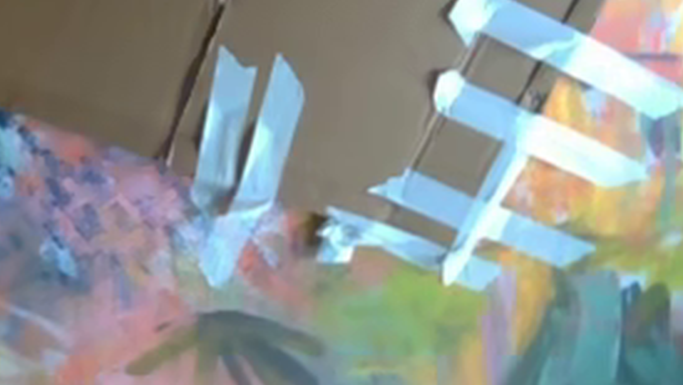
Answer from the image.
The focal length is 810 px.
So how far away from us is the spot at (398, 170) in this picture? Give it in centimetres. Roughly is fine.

The depth is 109 cm.

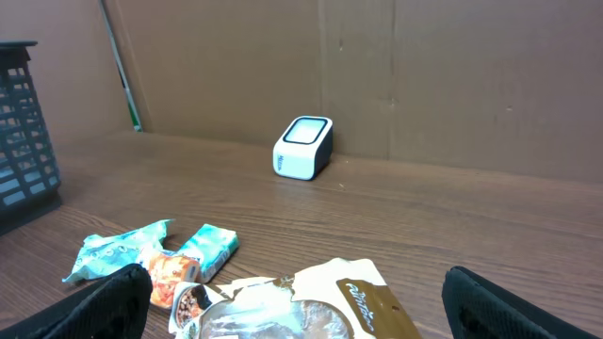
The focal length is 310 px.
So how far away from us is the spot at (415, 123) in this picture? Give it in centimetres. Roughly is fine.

The depth is 58 cm.

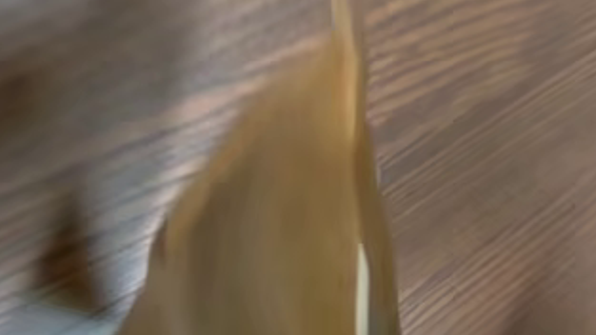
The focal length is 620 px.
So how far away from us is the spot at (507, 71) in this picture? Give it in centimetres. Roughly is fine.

The depth is 33 cm.

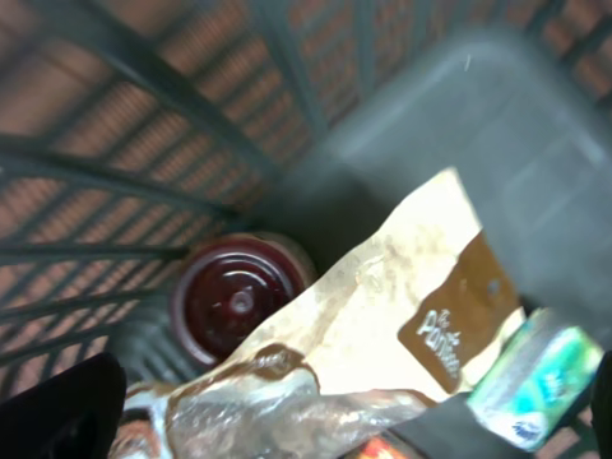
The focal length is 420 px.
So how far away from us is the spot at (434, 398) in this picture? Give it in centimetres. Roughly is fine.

The depth is 20 cm.

